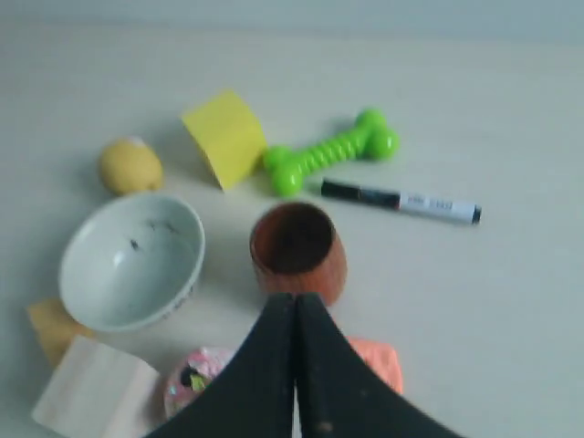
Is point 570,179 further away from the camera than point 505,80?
no
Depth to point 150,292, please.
Depth: 42.1 centimetres.
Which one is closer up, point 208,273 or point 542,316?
Pretty sure it's point 542,316.
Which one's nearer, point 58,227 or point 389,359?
Point 389,359 is nearer the lens.
